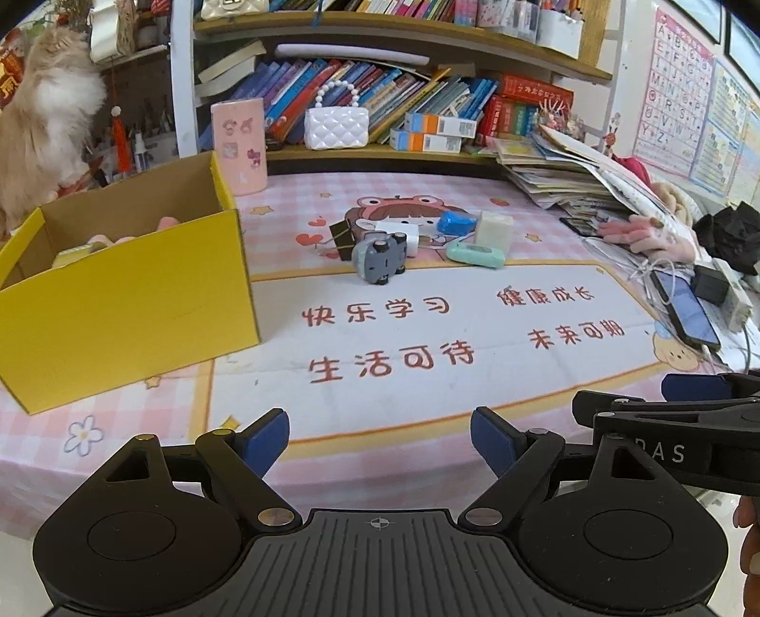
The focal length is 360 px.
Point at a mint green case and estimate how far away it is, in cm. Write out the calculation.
Pixel: (475, 255)
Opposite edges: (446, 248), (504, 261)
Apparent size = √((504 − 446)² + (261 − 248)²) = 59 px
Real size ≈ 6.9 cm
Distance = focal length × real size / apparent size = 360 × 6.9 / 59 = 42.1 cm
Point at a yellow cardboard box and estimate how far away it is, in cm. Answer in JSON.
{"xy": [128, 294], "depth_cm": 19.0}
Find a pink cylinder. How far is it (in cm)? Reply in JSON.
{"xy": [240, 145], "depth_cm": 47.1}
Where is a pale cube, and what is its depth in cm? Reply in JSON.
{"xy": [494, 230], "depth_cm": 38.8}
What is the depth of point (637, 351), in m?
0.306
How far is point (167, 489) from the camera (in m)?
0.062
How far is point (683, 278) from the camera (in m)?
0.410
